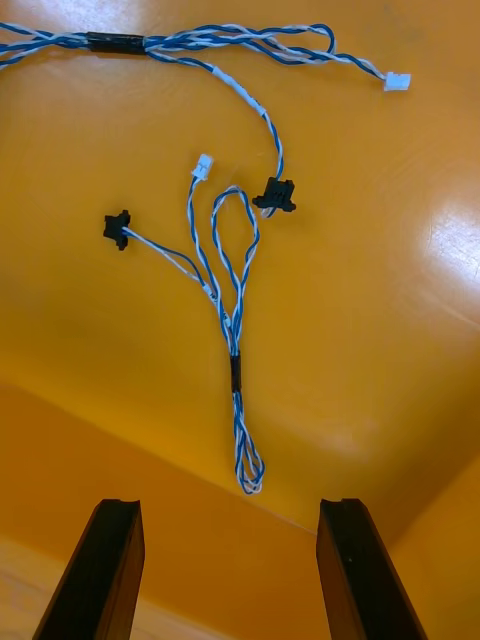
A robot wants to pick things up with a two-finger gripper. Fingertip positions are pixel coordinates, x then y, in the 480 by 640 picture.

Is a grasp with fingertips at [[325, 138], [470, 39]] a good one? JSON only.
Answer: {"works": false, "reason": "misses"}

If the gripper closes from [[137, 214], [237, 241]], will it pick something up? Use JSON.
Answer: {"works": false, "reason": "misses"}

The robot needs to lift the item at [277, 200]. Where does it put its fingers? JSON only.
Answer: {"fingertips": [[221, 191], [328, 200]]}

